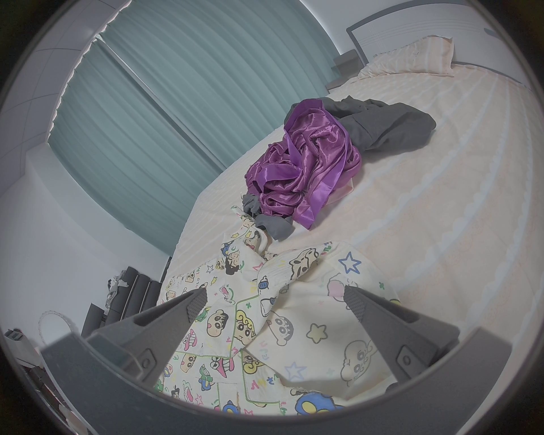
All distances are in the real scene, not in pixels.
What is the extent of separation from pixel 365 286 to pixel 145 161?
1.918 meters

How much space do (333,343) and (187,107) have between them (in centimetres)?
166.6

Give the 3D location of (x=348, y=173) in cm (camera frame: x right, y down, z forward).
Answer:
(11.9, -6.8, 20.6)

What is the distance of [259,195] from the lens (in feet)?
0.959

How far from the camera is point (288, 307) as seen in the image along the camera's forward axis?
0.174m

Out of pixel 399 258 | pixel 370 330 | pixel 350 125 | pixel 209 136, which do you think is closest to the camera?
pixel 370 330

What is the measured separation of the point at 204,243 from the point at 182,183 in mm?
1329

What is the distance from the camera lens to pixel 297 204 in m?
0.261

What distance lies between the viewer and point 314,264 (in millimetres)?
186

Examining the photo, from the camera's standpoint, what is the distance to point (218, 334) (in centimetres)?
18.5

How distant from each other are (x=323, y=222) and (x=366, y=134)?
0.549 ft

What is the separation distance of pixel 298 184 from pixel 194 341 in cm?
35.9

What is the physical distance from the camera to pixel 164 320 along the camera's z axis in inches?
1.86

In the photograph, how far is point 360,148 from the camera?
0.211 metres

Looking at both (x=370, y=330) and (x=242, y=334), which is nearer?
(x=370, y=330)

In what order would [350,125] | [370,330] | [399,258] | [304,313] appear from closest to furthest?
[370,330]
[399,258]
[304,313]
[350,125]

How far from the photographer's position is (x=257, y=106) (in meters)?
1.161

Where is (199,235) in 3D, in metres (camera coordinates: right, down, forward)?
(-0.288, 0.072, 0.548)

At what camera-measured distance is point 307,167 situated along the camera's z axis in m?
0.239

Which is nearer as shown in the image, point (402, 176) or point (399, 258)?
point (399, 258)

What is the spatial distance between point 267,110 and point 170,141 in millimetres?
1001

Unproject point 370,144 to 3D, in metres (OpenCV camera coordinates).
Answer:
(0.164, -0.121, 0.199)

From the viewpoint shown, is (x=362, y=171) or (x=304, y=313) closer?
(x=304, y=313)
